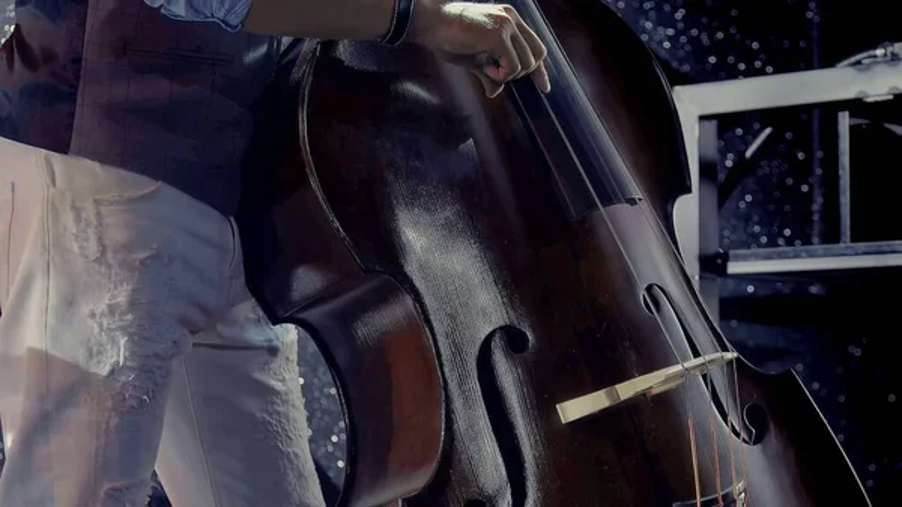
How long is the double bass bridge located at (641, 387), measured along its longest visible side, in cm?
16 centimeters

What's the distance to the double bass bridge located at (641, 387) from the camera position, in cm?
152 centimeters

